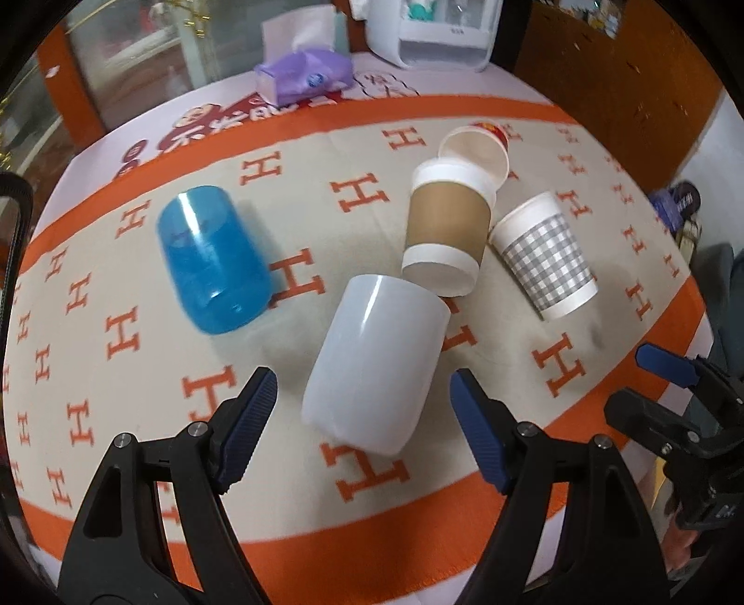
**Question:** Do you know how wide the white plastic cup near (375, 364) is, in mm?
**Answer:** 63

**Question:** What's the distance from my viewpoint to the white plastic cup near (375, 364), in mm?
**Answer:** 138

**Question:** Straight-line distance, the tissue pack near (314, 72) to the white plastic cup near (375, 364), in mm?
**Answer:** 417

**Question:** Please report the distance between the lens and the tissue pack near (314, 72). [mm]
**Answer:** 328

